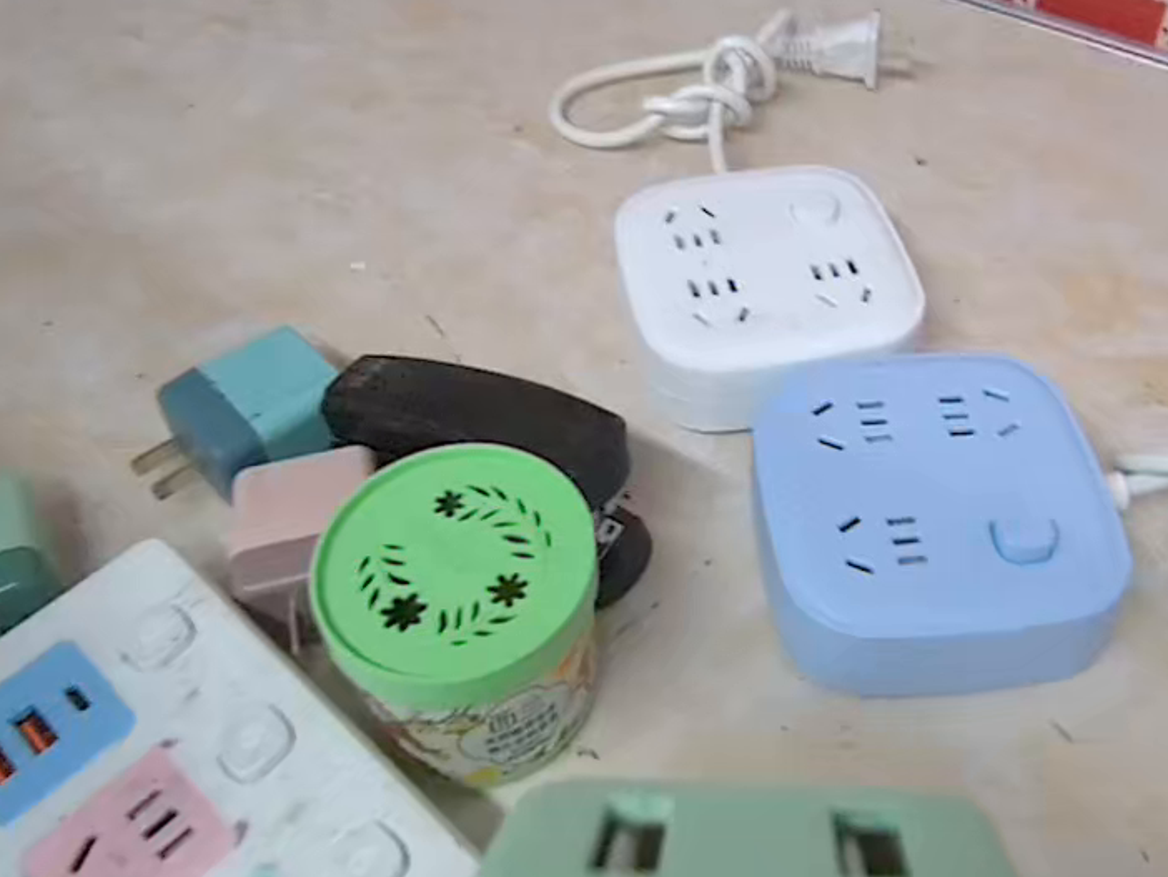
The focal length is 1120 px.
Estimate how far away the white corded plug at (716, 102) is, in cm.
49.4
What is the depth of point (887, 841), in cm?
8.4
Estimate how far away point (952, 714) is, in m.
0.299
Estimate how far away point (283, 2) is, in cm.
55.9
